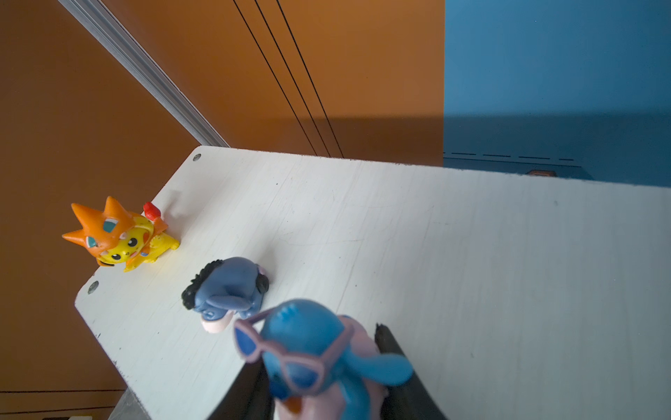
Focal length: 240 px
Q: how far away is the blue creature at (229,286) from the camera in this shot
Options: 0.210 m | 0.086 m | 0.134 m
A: 0.134 m
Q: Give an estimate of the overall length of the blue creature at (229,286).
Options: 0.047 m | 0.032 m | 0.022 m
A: 0.047 m
